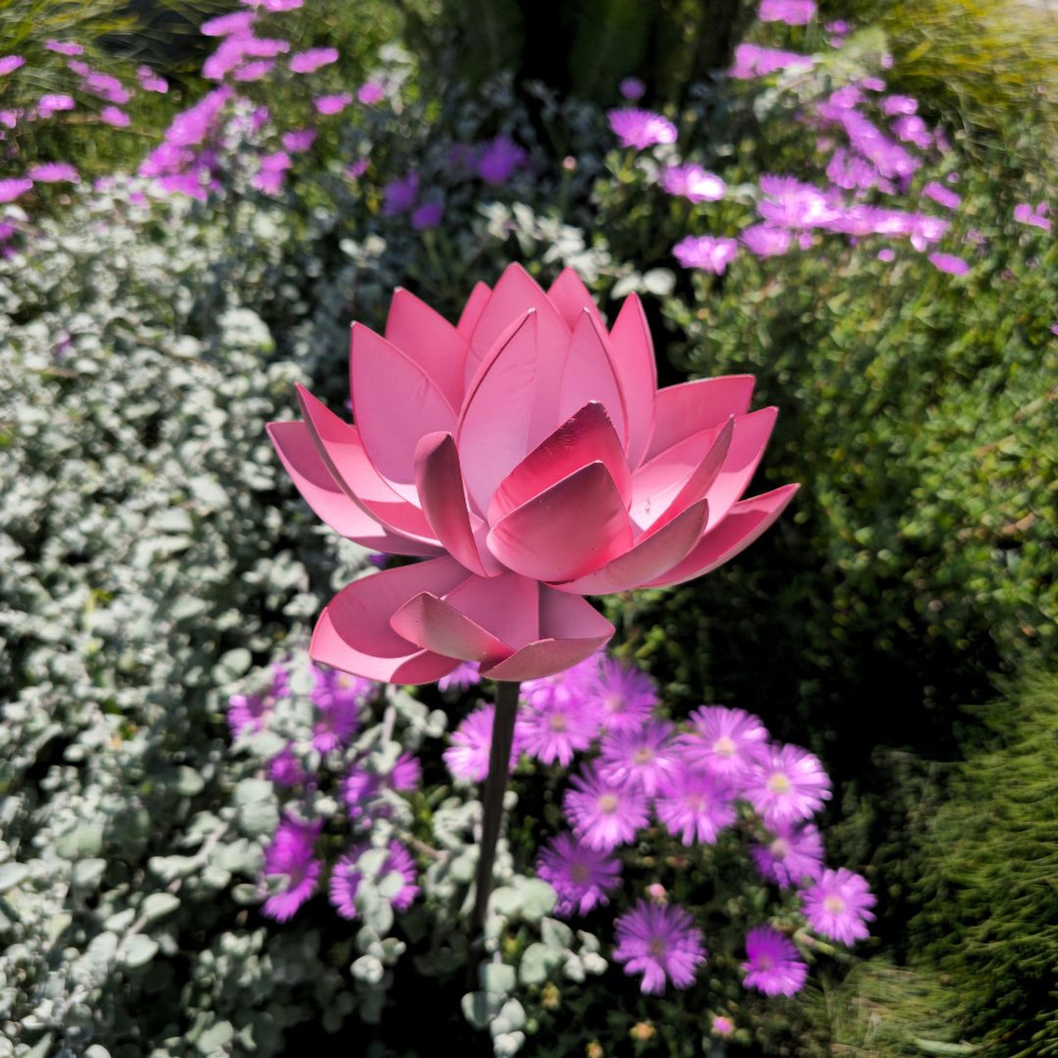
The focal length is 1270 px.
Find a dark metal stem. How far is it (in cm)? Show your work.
Pixel: (494, 797)
Edges: (475, 936), (509, 682)
Apparent span = √((509 - 475)² + (936 - 682)²) = 256 px
True span ≈ 11.9 cm
Depth = focal length · true span / apparent span = 1270 · 11.9 / 256 = 59.0 cm
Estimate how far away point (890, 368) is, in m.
0.985
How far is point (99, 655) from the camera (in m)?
0.810
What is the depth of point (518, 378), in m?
0.510
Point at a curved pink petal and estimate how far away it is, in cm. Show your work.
Pixel: (635, 375)
Edges: (631, 294), (641, 461)
Apparent span = √((641 - 631)² + (461 - 294)²) = 167 px
True span ≈ 7.3 cm
Depth = focal length · true span / apparent span = 1270 · 7.3 / 167 = 55.5 cm
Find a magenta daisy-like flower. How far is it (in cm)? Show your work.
Pixel: (291, 867)
Edges: (281, 921), (299, 820)
Apparent span = √((299 - 281)² + (921 - 820)²) = 103 px
True span ≈ 5.8 cm
Depth = focal length · true span / apparent span = 1270 · 5.8 / 103 = 71.5 cm
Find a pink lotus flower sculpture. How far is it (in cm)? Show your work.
Pixel: (518, 480)
Edges: (337, 531), (773, 408)
Apparent span = √((773 - 337)² + (531 - 408)²) = 453 px
True span ≈ 18.5 cm
Depth = focal length · true span / apparent span = 1270 · 18.5 / 453 = 51.9 cm
